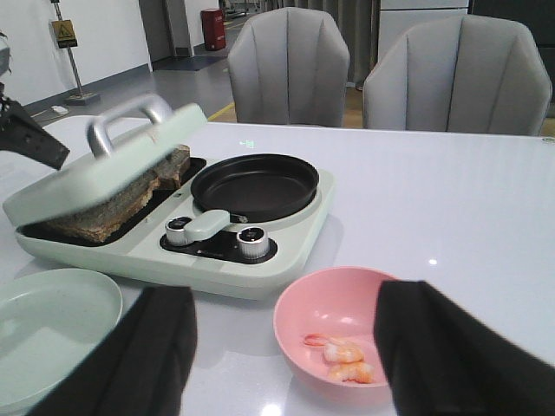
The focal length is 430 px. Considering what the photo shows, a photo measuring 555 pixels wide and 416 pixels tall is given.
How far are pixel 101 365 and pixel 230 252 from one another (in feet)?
1.198

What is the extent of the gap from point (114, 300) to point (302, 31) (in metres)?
1.508

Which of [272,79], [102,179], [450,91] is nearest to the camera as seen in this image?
[102,179]

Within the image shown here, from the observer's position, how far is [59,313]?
1.504 ft

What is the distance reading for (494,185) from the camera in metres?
0.658

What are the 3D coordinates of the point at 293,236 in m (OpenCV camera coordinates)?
(0.020, 0.041, 0.461)

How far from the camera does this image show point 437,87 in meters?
1.248

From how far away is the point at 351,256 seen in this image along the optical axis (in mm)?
524

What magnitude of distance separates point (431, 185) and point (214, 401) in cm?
46.9

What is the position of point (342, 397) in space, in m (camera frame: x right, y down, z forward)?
(0.048, 0.142, 0.307)

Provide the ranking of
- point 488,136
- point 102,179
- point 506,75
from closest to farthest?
1. point 102,179
2. point 488,136
3. point 506,75

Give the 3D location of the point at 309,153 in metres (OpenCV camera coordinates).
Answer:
(0.065, -0.084, 0.812)

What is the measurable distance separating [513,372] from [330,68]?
169.9 cm

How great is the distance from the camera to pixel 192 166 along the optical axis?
0.641 meters

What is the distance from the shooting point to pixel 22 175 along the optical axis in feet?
2.631

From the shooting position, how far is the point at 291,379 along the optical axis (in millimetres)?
373

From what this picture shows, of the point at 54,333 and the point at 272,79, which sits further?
the point at 272,79

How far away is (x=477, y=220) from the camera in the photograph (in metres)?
0.576

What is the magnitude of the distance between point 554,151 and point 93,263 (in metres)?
0.753

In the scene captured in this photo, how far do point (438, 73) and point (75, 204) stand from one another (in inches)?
44.66

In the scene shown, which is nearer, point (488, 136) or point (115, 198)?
point (115, 198)

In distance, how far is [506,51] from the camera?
1138 mm
